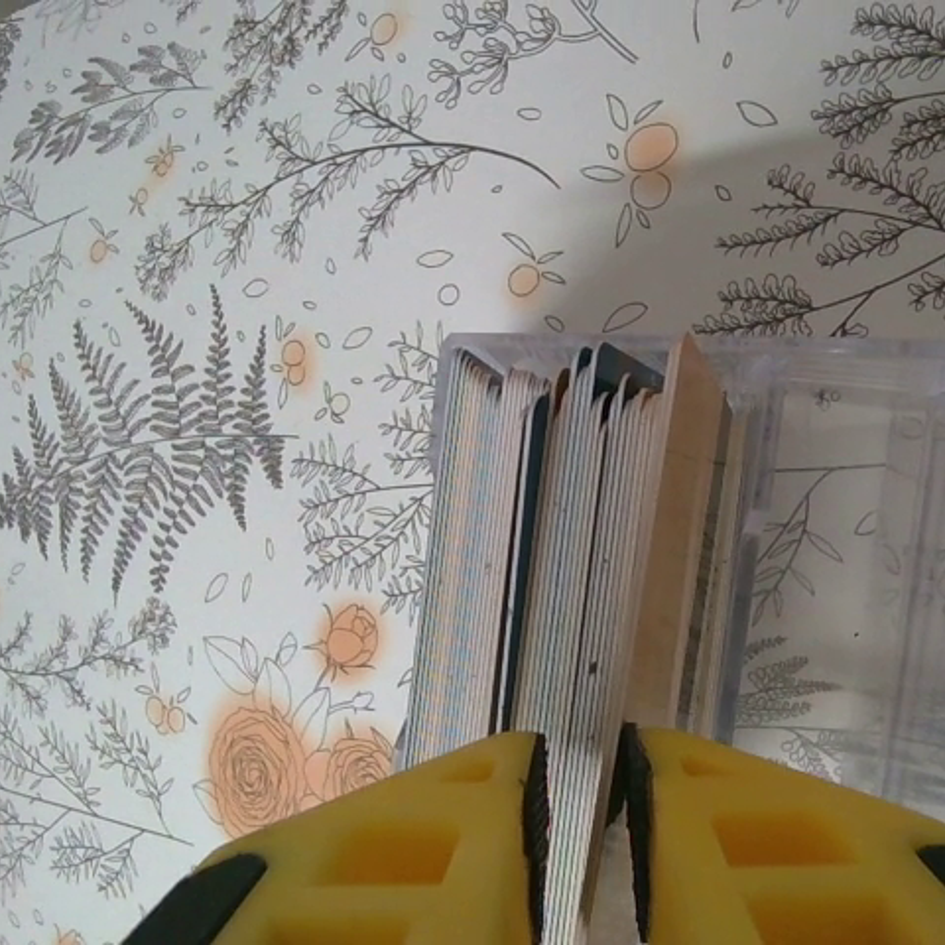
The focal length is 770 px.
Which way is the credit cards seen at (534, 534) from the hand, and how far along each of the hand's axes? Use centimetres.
Left: 0.7 cm, up: 1.7 cm, forward: 2.7 cm.
